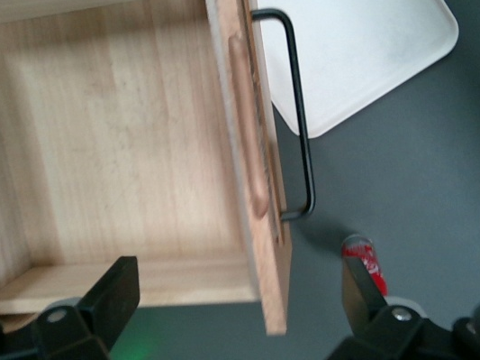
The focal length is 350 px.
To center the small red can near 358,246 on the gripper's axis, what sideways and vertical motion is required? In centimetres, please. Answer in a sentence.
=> To center the small red can near 358,246 on the tool axis, the gripper moves 15.7 cm right and 14.4 cm down.
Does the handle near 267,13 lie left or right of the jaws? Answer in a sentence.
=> Aligning the TCP with the handle near 267,13 requires a shift to the right.
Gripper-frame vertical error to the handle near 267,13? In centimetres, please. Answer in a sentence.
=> The up/down offset of the handle near 267,13 from the tool axis, in the gripper frame, is 13.6 cm up.
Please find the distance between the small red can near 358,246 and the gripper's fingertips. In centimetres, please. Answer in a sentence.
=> From the end effector fingertips to the small red can near 358,246 it is 40.2 cm.
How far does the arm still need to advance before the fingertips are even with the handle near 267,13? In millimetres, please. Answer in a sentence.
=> The forward offset of the handle near 267,13 from the gripper's fingertips along the tool axis is 123 mm.
